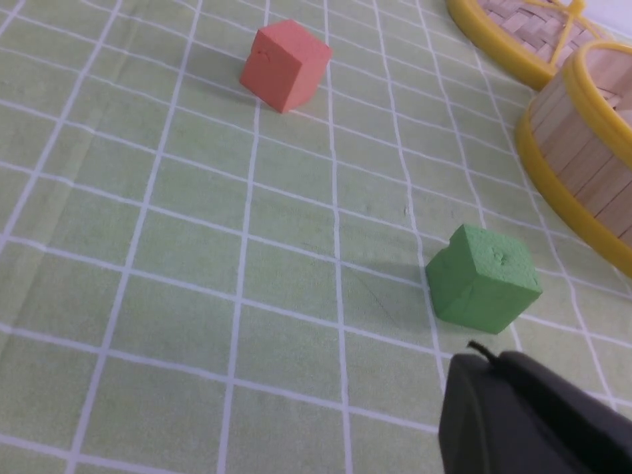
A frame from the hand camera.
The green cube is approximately five centimetres in width.
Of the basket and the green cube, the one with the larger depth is the basket.
